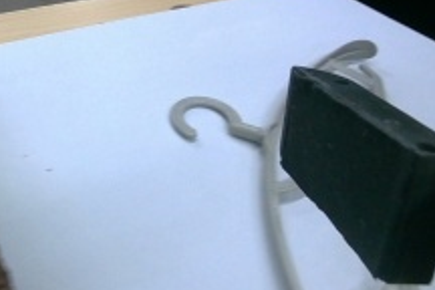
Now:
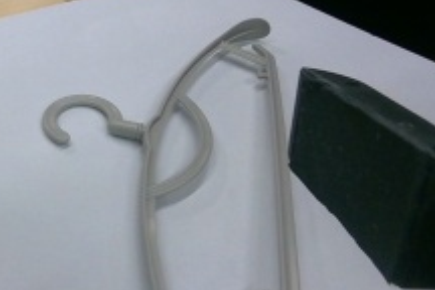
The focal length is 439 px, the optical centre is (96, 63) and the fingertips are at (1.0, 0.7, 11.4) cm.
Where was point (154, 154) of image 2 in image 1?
[274, 155]
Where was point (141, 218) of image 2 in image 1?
[267, 211]
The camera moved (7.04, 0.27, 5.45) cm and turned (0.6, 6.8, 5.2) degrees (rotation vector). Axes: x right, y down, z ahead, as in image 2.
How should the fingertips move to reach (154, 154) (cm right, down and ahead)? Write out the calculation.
In image 1: (274, 155)
Lens distortion: small
Corrected for the turn = (274, 155) rotated by (-0.6, -6.8, -5.2) degrees = (224, 142)
Disparity in x = 224 − 154 = 70 px
Pixels from centre = 224 − 96 = 128 px
Depth = (focal length × move right − pixels from centre × move ahead) / disparity = (439 × 7.04 − 128 × 5.45) / 70 = (3090.56 − 697.6) / 70 = 2392.96 / 70 = 34.2 cm
Right of the camera = (x − centre x) × depth / focal length = (154 − 96) × 34.2 / 439 = 4.5 cm
Down from the camera = (y − centre y) × depth / focal length = (154 − 63) × 34.2 / 439 = 7.1 cm
From the fingertips = (right, down, depth) − fingertips = (4.5, 7.1, 34.2) − (1.0, 0.7, 11.4) = (3.5, 6.4, 22.8) cm
Would the fingertips close on that exact spot? no
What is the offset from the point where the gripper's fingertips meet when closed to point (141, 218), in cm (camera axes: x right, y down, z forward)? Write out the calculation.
In image 1: (267, 211)
Lens distortion: small
Corrected for the turn = (267, 211) rotated by (-0.6, -6.8, -5.2) degrees = (222, 197)
Disparity in x = 222 − 141 = 81 px
Pixels from centre = 222 − 96 = 126 px
Depth = (focal length × move right − pixels from centre × move ahead) / disparity = (439 × 7.04 − 126 × 5.45) / 81 = (3090.56 − 686.7) / 81 = 2403.86 / 81 = 29.7 cm
Right of the camera = (x − centre x) × depth / focal length = (141 − 96) × 29.7 / 439 = 3.0 cm
Down from the camera = (y − centre y) × depth / focal length = (218 − 63) × 29.7 / 439 = 10.5 cm
From the fingertips = (right, down, depth) − fingertips = (3.0, 10.5, 29.7) − (1.0, 0.7, 11.4) = (2.0, 9.8, 18.3) cm
Would the fingertips close on that exact spot? no
